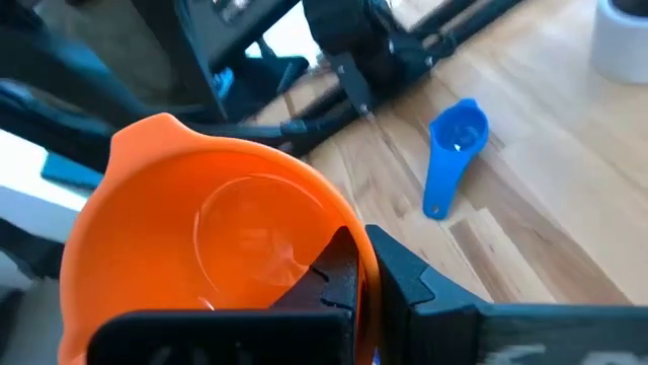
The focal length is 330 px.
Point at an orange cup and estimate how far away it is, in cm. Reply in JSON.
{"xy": [213, 216], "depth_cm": 12.1}
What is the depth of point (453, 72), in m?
0.444
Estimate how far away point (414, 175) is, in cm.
40.5
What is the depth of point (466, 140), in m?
0.365
